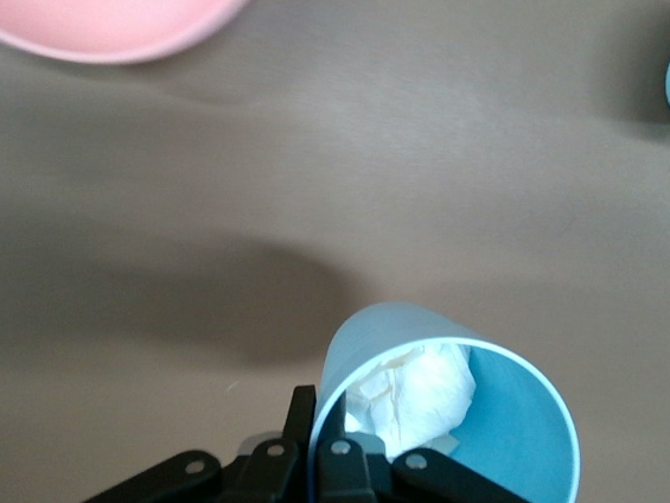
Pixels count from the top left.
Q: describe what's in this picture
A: A black gripper is at a light blue cup with crumpled white material inside, on a greyish-beige surface with part of a pink round item at the top left and a sliver of blue at the right edge.
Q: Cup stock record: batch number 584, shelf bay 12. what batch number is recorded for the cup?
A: Batch 584
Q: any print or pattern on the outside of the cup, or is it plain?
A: It looks plain, with no print or pattern visible.
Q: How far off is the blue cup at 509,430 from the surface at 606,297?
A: about 156 mm
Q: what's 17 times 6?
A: 102
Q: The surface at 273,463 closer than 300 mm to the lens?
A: yes
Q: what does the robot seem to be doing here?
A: It seems to be handling a cup with its gripper, perhaps putting something in it or moving it.
